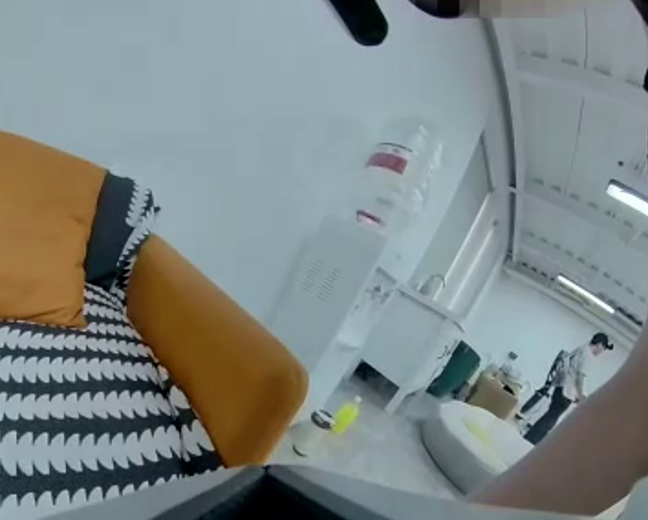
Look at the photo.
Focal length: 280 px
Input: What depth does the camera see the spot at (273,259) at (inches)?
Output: 43.6 inches
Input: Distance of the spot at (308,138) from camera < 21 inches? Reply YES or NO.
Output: NO
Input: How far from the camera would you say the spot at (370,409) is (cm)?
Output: 179.1 centimetres
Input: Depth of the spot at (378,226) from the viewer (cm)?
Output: 112.0 centimetres
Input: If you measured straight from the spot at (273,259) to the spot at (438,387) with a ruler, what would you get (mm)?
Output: 2823 millimetres
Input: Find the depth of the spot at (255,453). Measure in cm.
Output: 29.4 centimetres
